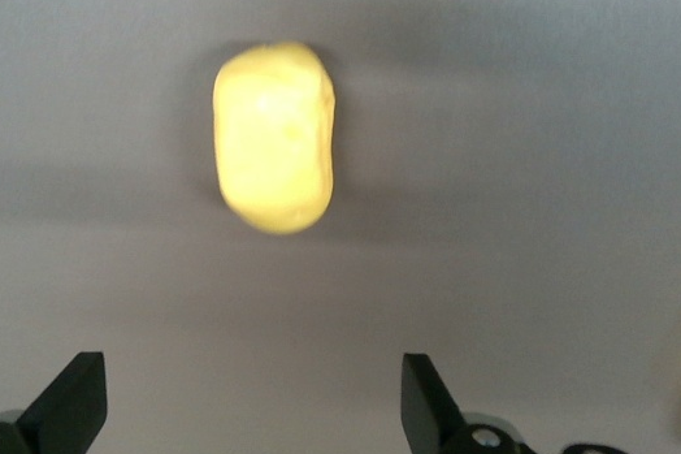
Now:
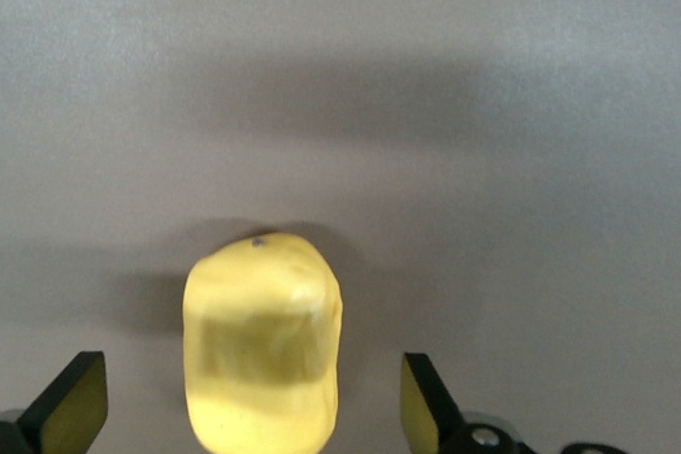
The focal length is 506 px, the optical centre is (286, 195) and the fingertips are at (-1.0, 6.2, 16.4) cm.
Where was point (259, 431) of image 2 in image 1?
[271, 189]
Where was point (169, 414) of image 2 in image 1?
[202, 208]
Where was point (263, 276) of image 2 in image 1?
[273, 65]
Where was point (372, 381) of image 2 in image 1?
[363, 176]
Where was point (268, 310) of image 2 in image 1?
[277, 91]
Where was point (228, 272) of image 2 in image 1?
[247, 64]
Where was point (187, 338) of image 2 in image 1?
[217, 120]
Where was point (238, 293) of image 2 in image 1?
[255, 79]
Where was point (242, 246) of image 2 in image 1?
[257, 47]
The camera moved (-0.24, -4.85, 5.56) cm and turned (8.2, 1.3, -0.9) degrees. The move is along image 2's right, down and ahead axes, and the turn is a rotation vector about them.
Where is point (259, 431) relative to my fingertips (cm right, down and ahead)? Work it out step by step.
Same point in image 1: (271, 189)
Lens distortion: small
Corrected for the turn = (271, 189) rotated by (-8.2, -1.3, 0.9) degrees = (259, 262)
Shift in y = 262 - 431 = -169 px
Pixels from centre = 262 - 195 = 67 px
Depth = (focal length · move down - pixels from centre · move ahead) / shift = (506 · (-4.85) - 67 · 5.56) / (-169) = (-2454.1 - 372.52) / (-169) = -2826.62 / (-169) = 16.7 cm
Right of the camera = (x - centre x) · depth / focal length = (259 - 286) · 16.7 / 506 = -0.9 cm
Down from the camera = (y - centre y) · depth / focal length = (431 - 195) · 16.7 / 506 = 7.8 cm
Offset = (right, down, depth) - fingertips = (-0.9, 7.8, 16.7) - (-1.0, 6.2, 16.4) = (0.1, 1.6, 0.3) cm
If I closed now, would that point be between the fingertips? maybe
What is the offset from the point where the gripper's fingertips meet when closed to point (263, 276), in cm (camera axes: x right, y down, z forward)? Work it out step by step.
Same point in image 1: (273, 65)
Lens distortion: small
Corrected for the turn = (273, 65) rotated by (-8.2, -1.3, 0.9) degrees = (263, 140)
Shift in y = 140 - 276 = -136 px
Pixels from centre = 140 - 195 = -55 px
Depth = (focal length · move down - pixels from centre · move ahead) / shift = (506 · (-4.85) - (-55) · 5.56) / (-136) = (-2454.1 - (-305.8)) / (-136) = -2148.3 / (-136) = 15.8 cm
Right of the camera = (x - centre x) · depth / focal length = (263 - 286) · 15.8 / 506 = -0.7 cm
Down from the camera = (y - centre y) · depth / focal length = (276 - 195) · 15.8 / 506 = 2.5 cm
Offset = (right, down, depth) - fingertips = (-0.7, 2.5, 15.8) - (-1.0, 6.2, 16.4) = (0.3, -3.7, -0.6) cm
If I closed now, would that point be between the fingertips? no
